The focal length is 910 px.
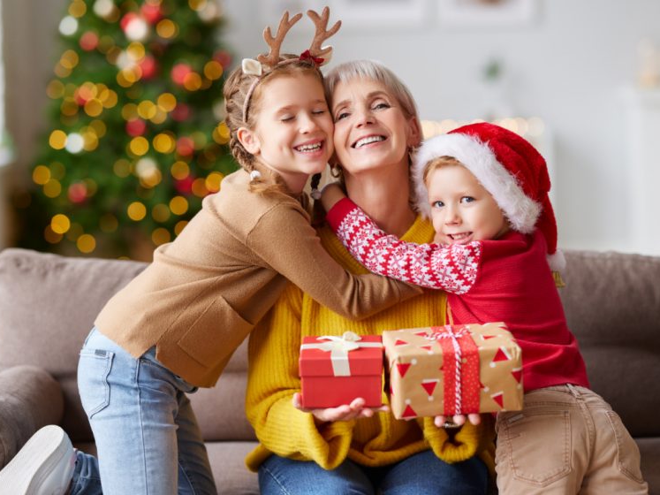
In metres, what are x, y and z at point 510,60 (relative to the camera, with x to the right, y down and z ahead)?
(1.31, -1.36, 6.56)

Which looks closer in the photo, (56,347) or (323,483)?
(323,483)

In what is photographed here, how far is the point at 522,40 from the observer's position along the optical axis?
6546 millimetres

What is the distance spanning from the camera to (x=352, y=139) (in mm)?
2021

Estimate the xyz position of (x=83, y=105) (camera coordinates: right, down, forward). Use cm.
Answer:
(-148, -85, 547)

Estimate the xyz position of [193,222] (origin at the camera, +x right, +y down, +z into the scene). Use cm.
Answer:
(-31, -6, 207)

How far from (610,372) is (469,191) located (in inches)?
31.6

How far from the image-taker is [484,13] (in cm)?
650

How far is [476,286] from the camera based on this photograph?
1909 mm

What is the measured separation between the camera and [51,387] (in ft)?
7.96

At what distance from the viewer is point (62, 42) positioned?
18.2 ft

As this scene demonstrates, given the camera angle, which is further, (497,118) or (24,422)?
(497,118)

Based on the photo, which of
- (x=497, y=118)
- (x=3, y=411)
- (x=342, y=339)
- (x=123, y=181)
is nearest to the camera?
(x=342, y=339)

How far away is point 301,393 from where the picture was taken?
68.9 inches

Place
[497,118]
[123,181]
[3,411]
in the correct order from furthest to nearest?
[497,118] > [123,181] > [3,411]

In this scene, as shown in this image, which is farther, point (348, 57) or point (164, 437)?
point (348, 57)

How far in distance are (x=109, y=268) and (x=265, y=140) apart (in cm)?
78

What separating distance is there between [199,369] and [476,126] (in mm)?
813

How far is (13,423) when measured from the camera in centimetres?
216

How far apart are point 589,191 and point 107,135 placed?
11.4 feet

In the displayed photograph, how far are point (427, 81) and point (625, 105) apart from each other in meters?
1.45

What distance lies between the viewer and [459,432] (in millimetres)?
1995

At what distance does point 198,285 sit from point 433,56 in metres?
4.96
